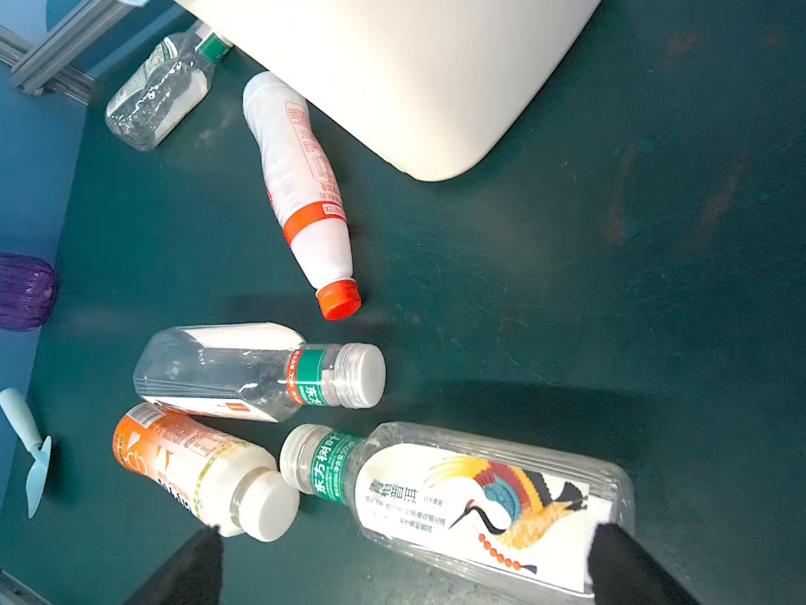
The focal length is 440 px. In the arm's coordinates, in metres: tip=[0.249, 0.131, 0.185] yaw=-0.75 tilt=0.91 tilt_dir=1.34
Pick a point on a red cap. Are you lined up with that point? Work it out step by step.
Red cap: at (340, 294)
Where the gripper would land if it went straight down: (533, 498)
Error right in the image ≈ -0.139 m
Error up in the image ≈ 0.120 m
Image right, in the arm's axes = (cos(yaw), sin(yaw)) = (cos(-0.75), sin(-0.75)) = (0.732, -0.682)
Image up, in the arm's axes = (-sin(yaw), cos(yaw)) = (0.682, 0.732)
Move = error right × image right + error up × image up = -0.139 × (0.732, -0.682) + 0.120 × (0.682, 0.732) = (-0.020, 0.183) m
Target = tip + move = (0.249, 0.131) + (-0.020, 0.183) = (0.229, 0.314) m
Distance to move = √((-0.020)² + 0.183²) = 0.184 m
Lined up (within 0.02 m)? 0.184 ≥ 0.02, so no
